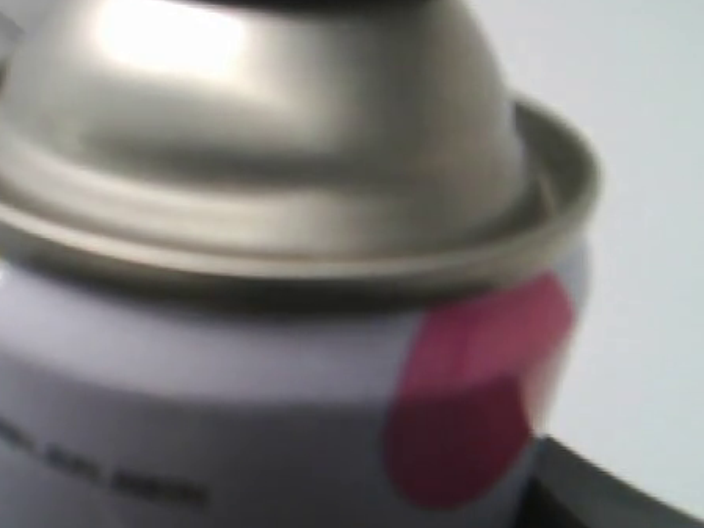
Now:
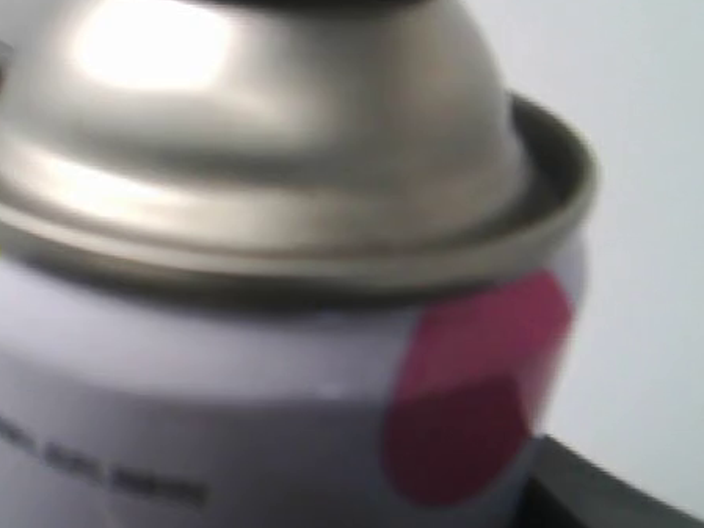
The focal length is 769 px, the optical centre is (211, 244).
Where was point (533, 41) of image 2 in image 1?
[547, 55]
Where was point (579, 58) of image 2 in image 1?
[579, 69]
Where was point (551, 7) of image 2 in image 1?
[562, 32]
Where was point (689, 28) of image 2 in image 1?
[656, 54]
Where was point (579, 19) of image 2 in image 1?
[581, 42]
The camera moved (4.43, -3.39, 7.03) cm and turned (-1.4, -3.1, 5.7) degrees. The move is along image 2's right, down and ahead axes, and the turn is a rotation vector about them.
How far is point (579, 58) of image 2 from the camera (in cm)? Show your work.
Match in image 1: (579, 69)
Lens distortion: small
Without the rotation = (579, 69) rotated by (1.4, 3.1, -5.7) degrees = (613, 5)
Shift in y = 5 - 58 = -53 px
Pixels from centre = 5 - 244 = -239 px
Depth = (focal length * move down - pixels from centre * move ahead) / shift = (769 * (-3.39) - (-239) * 7.03) / (-53) = (-2606.91 - (-1680.17)) / (-53) = -926.74 / (-53) = 17.5 cm
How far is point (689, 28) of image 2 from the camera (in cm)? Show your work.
Match in image 1: (656, 54)
Lens distortion: too large to triangulate
Depth ≈ 16.7 cm
